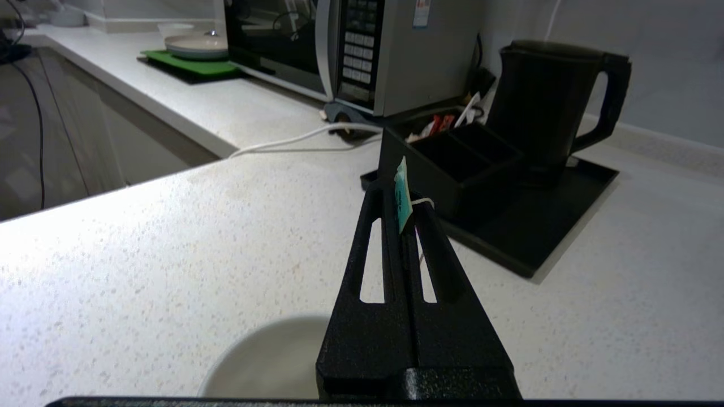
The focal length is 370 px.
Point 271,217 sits 16.5 inches from the camera.
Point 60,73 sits 48.5 inches from the camera.
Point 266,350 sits 6.9 inches from the camera.
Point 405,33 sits 23.9 inches from the camera.
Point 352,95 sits 25.8 inches from the camera.
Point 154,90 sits 30.6 inches from the camera.
